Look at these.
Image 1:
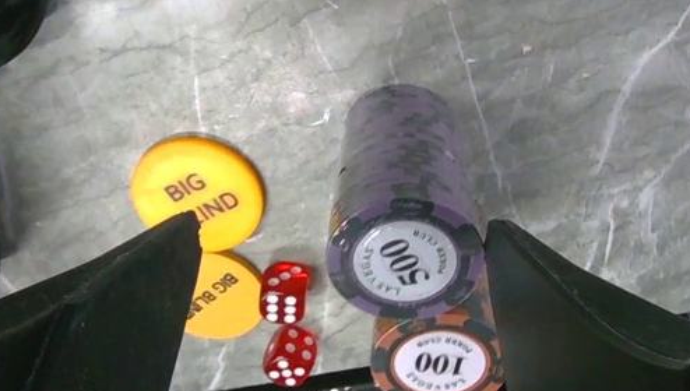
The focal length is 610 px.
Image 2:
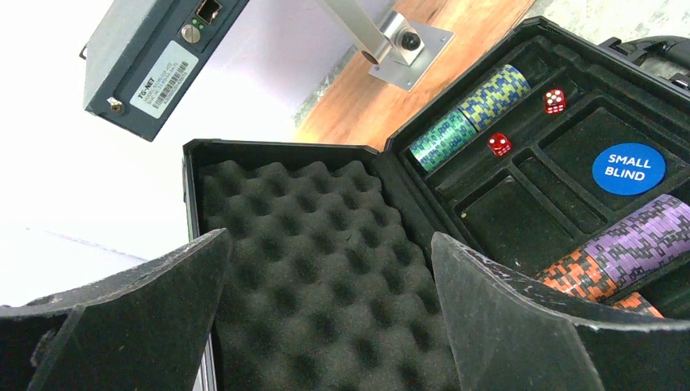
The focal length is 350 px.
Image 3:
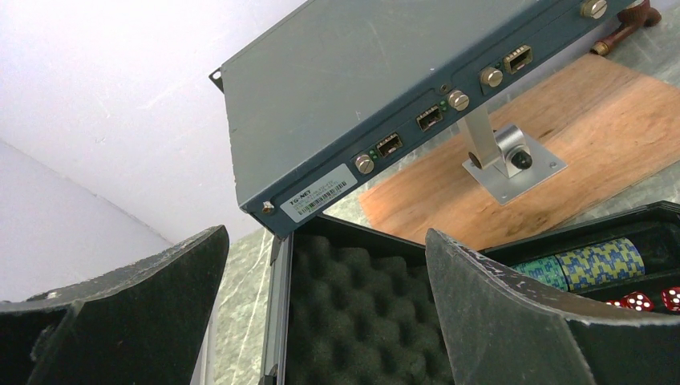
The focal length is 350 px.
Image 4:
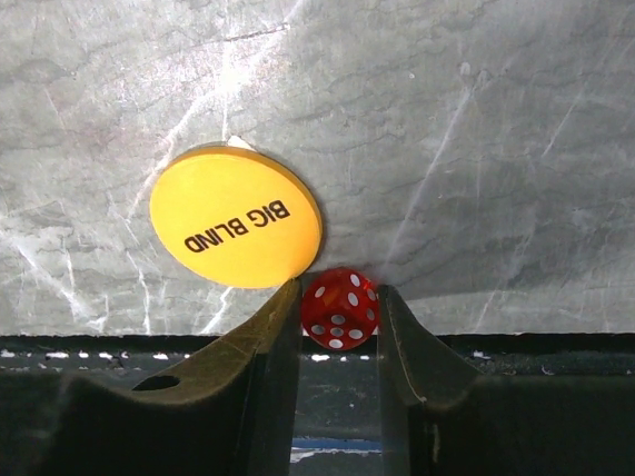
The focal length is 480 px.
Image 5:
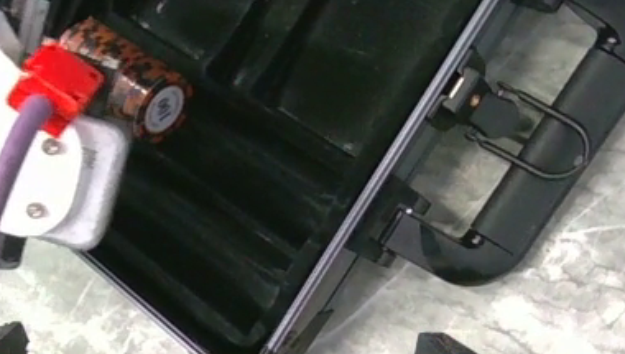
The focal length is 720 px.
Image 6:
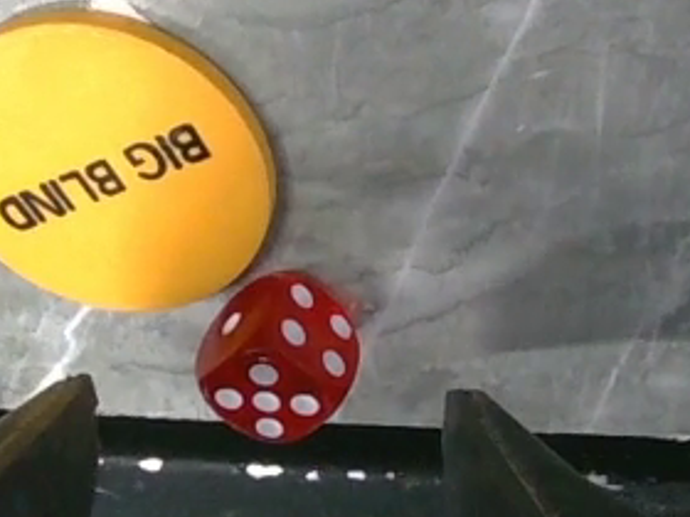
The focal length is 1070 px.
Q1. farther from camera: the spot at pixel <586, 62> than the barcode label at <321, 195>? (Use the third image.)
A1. yes

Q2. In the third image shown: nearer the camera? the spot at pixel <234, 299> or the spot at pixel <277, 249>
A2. spot at pixel <277, 249>

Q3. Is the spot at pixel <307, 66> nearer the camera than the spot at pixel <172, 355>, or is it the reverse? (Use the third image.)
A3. spot at pixel <172, 355>

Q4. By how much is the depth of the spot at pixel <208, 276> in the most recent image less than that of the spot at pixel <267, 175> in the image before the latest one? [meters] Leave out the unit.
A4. 0.210

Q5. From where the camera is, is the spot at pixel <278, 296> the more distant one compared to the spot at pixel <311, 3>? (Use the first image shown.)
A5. yes

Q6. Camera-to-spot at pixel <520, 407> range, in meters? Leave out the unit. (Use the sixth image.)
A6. 0.169

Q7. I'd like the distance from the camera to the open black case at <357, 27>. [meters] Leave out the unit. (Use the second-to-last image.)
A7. 0.358

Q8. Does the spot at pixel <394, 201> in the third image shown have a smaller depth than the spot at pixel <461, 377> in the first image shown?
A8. no

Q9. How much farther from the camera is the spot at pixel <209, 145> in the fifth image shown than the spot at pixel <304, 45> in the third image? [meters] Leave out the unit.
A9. 0.059

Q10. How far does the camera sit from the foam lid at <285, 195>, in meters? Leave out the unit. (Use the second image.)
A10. 0.345

